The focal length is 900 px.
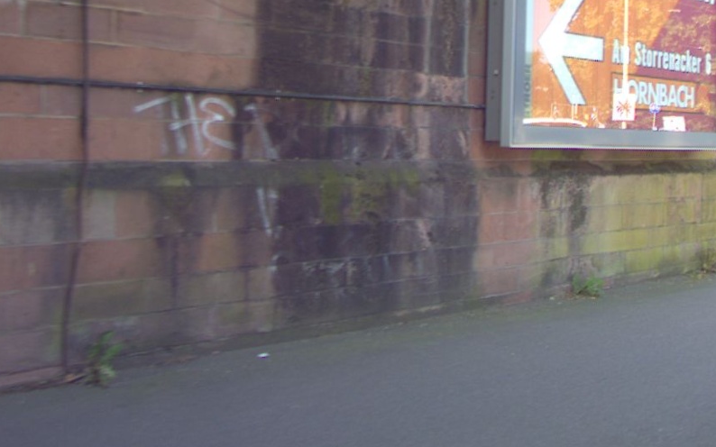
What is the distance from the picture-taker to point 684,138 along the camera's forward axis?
55.7 metres

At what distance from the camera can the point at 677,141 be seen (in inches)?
2200

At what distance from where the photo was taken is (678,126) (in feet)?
183

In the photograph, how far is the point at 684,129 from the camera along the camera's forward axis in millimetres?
55661
